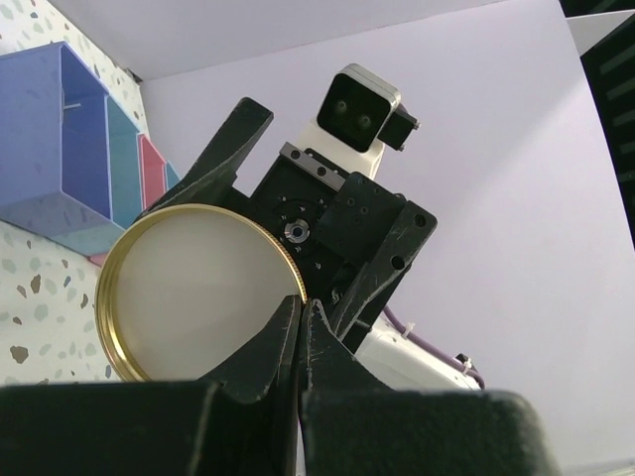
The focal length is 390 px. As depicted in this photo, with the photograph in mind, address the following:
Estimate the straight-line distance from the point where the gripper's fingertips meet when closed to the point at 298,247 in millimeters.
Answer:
102

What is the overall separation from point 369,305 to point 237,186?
0.64 meters

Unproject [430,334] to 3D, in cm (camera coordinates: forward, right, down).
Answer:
(77.0, 21.2, 18.6)

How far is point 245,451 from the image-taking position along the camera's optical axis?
0.164 ft

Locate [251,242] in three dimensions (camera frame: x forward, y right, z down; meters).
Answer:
(0.145, -0.027, 0.000)

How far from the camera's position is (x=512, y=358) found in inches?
30.08

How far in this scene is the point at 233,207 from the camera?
0.24 meters

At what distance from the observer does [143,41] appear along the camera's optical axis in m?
0.68

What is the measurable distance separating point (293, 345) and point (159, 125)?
0.84 meters

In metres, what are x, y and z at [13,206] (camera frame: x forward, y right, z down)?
(0.328, -0.266, -0.030)

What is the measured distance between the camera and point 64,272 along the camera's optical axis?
1.359ft

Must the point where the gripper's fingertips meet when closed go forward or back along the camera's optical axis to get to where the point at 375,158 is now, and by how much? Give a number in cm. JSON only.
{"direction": "forward", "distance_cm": 11.4}

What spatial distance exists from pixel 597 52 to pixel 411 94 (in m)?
2.31

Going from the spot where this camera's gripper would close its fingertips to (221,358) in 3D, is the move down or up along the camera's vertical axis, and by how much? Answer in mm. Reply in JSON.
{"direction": "down", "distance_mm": 23}

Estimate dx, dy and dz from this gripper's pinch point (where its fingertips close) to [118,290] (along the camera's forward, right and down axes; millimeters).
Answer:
(7, -75, -5)

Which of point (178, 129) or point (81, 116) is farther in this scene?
point (178, 129)

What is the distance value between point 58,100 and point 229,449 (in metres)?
0.41

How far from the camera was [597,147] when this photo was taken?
799mm

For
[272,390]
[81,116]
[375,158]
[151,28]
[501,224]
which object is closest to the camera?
[272,390]

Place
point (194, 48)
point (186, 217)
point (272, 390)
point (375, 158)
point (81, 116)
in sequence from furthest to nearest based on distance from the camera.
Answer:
point (194, 48)
point (81, 116)
point (375, 158)
point (186, 217)
point (272, 390)

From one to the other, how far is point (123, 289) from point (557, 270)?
834mm

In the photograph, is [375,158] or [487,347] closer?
[375,158]

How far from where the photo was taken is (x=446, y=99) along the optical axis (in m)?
0.81

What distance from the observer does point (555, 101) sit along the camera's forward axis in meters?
0.81

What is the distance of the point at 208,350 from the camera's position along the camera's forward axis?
0.16 meters

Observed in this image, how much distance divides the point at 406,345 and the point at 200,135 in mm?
638

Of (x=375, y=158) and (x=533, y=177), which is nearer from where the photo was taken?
(x=375, y=158)
